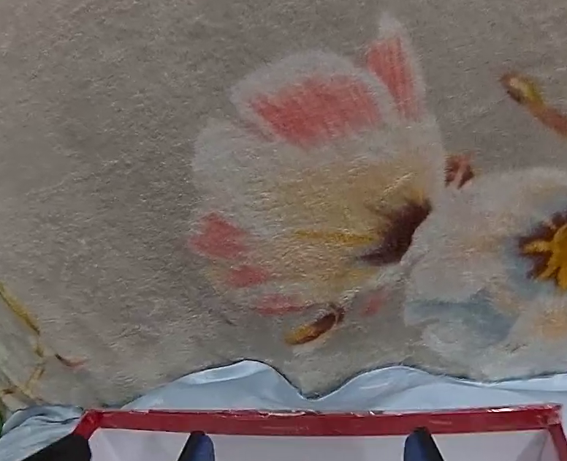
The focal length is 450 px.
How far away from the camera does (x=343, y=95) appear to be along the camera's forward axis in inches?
9.40

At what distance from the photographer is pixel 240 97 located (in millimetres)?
249

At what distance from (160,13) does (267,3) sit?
0.06 m

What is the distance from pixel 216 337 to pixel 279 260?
104 mm

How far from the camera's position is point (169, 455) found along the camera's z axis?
0.29 m

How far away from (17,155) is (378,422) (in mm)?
314

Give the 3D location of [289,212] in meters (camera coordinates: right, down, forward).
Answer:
(0.004, -0.011, 0.285)

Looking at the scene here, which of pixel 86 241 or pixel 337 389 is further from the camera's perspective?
pixel 337 389

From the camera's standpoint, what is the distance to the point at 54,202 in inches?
12.43

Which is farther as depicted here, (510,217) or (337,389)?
(337,389)

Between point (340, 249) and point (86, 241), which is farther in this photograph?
point (86, 241)

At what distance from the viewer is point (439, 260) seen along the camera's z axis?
0.29m

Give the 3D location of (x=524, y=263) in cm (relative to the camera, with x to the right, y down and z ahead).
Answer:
(15.8, 1.6, 27.0)

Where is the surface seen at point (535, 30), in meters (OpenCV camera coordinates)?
(0.128, -0.114, 0.198)

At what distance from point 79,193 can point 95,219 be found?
0.02m

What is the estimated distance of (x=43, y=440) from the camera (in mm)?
409

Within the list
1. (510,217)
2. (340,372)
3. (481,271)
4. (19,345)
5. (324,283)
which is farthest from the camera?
(19,345)

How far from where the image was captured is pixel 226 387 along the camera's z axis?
0.37m

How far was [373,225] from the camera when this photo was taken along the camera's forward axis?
11.05 inches

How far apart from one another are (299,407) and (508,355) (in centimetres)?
17.8

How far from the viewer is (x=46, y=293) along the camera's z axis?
370mm

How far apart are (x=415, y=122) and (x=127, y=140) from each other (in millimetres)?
174

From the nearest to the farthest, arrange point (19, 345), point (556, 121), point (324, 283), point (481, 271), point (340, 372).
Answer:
point (556, 121), point (481, 271), point (324, 283), point (340, 372), point (19, 345)
